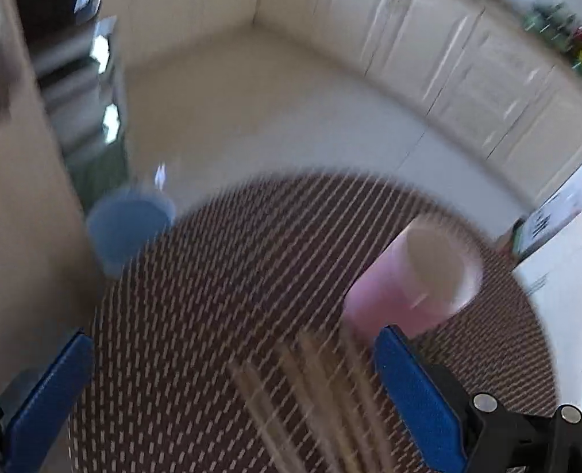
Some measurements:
The z-distance from the camera to the surface at (252, 162) is 51.4 in.
A straight line from the surface at (305, 362) to the surface at (309, 219) would be 6.2 in long.
The estimated depth of the surface at (94, 287) from the camera is 15.9 in.
Compared with the surface at (305, 362), the surface at (517, 160) is farther from the lens by 46.2 in.
The range offset of the surface at (309, 219) beyond the surface at (294, 383) is 3.7 in.
The distance separating the surface at (94, 287) and the surface at (517, 160) is roughly 72.1 in.
